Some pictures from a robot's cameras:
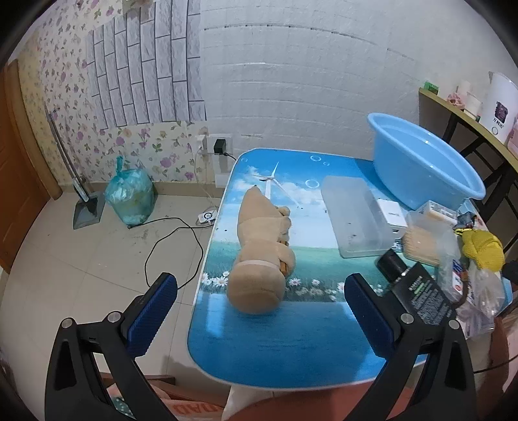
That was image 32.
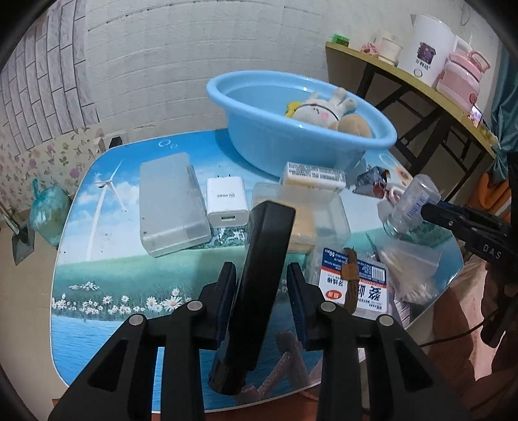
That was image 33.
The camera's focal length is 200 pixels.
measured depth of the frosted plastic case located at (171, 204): 16.4 centimetres.
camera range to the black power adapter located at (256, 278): 8.8 centimetres.
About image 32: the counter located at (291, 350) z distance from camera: 13.4 centimetres.
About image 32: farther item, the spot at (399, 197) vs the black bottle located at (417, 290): The spot at (399, 197).
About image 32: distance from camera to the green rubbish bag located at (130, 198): 81.1 centimetres.
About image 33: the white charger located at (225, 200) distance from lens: 17.8 centimetres.
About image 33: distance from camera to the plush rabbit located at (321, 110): 26.6 centimetres.
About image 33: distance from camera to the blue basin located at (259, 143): 19.7 centimetres.
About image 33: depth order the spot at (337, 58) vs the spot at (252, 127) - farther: The spot at (337, 58).
